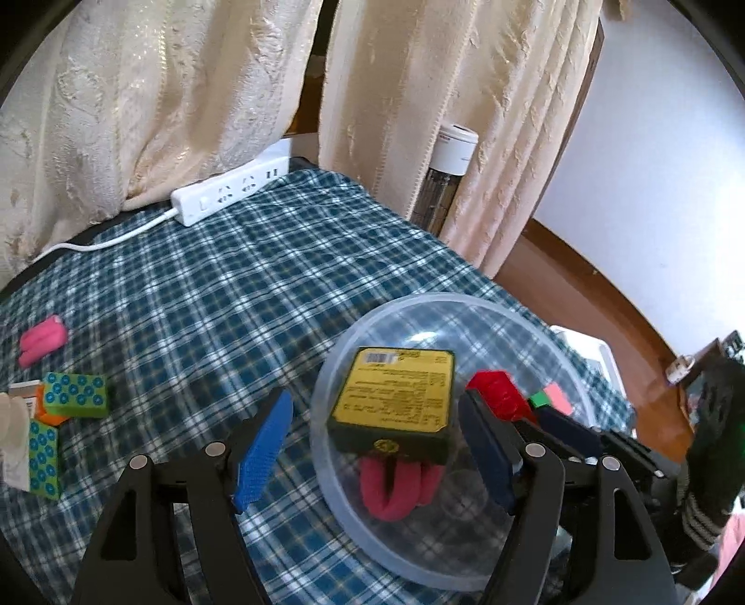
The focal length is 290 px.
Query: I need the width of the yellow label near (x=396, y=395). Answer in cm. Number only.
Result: 5.9
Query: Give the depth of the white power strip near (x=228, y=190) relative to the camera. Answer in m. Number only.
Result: 0.317
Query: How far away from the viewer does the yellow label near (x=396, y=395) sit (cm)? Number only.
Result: 15.1
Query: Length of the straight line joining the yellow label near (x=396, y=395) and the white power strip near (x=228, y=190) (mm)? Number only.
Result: 335
